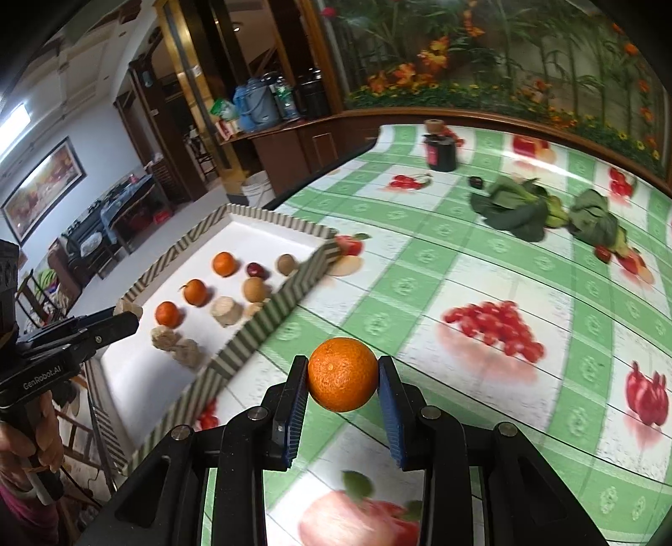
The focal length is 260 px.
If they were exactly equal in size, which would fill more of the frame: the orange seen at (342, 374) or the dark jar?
The orange.
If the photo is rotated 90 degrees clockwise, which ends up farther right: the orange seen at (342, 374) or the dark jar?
The dark jar.
